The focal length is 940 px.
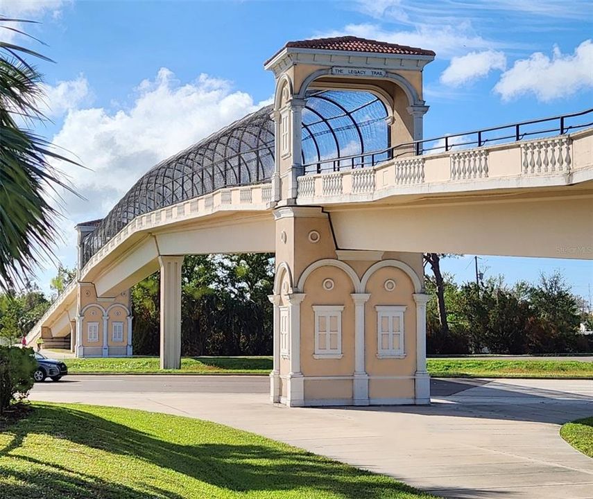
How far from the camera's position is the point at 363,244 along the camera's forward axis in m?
25.9

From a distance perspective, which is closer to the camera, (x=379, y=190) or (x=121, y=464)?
(x=121, y=464)

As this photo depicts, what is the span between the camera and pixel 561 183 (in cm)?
1630

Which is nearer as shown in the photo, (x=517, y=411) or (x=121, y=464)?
(x=121, y=464)

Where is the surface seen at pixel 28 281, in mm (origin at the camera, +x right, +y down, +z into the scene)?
(-3723, 447, 13086)

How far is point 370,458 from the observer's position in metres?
18.0

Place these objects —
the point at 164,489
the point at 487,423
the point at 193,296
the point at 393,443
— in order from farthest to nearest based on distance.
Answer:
1. the point at 193,296
2. the point at 487,423
3. the point at 393,443
4. the point at 164,489

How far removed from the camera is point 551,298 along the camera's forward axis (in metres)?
65.4

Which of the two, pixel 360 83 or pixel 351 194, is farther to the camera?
pixel 360 83

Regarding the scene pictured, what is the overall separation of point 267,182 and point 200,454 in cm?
1722

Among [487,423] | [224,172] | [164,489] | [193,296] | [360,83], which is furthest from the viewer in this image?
[193,296]

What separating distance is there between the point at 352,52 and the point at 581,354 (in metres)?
39.3

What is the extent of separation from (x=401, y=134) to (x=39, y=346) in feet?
164

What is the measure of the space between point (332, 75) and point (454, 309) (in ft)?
131

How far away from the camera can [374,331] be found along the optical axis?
27.7 m

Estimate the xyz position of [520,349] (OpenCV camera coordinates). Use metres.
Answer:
(14.87, 6.65, 62.62)

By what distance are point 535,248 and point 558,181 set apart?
2.55 metres

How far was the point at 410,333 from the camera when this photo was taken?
28094mm

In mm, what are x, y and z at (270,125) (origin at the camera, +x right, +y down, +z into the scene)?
(-931, -4491, 34219)

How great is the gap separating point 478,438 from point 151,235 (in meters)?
29.5

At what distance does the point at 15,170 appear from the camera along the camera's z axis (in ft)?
39.1

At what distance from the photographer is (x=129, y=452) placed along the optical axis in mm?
14570

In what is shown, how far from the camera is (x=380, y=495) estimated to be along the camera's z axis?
14.1 meters
